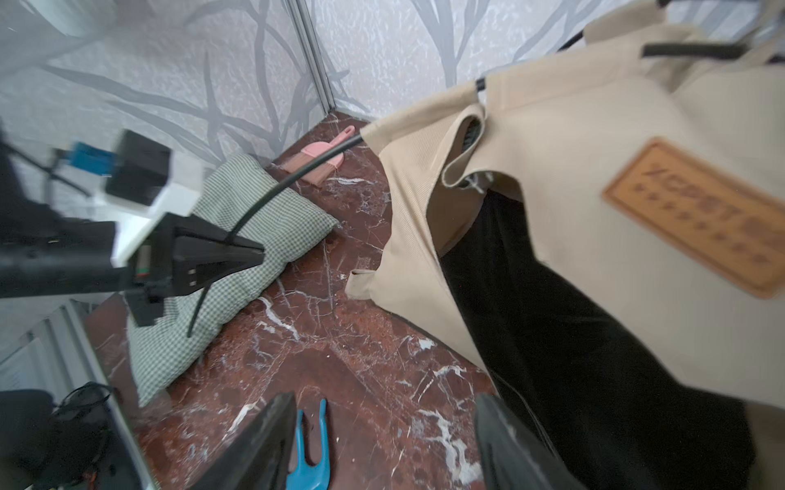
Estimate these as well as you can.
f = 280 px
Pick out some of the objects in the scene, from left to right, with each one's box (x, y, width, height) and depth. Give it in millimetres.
green checkered pillow: [127, 155, 210, 251], 490 mm
pink dustpan: [281, 126, 75, 60], 621 mm

